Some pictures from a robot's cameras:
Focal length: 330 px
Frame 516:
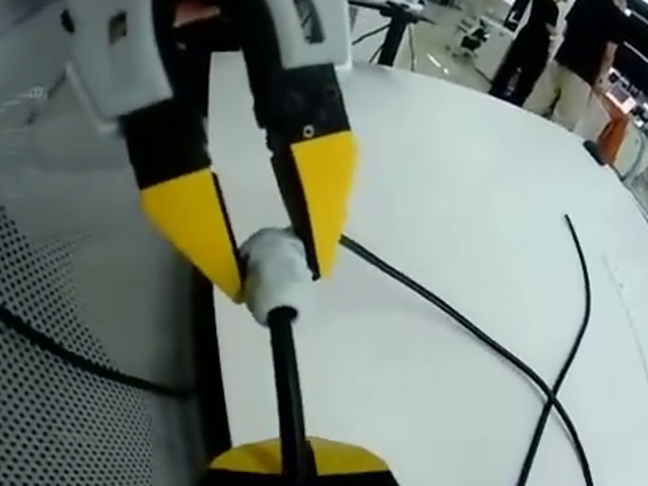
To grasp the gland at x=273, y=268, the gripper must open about 2 cm.
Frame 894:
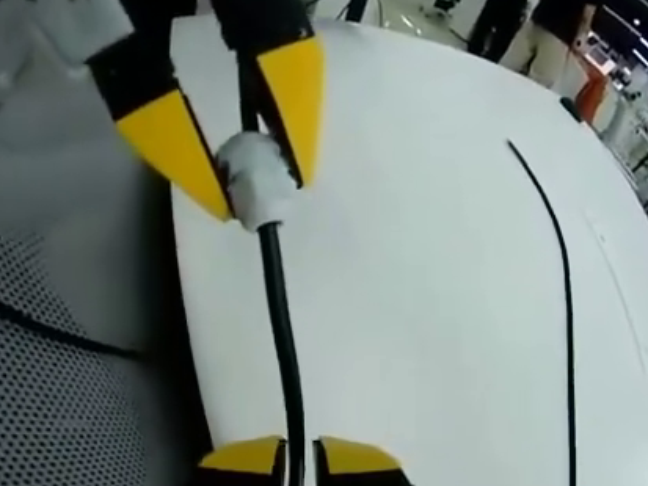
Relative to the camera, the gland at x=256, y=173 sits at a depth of 10 cm.
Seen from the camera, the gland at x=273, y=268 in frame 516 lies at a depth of 10 cm.
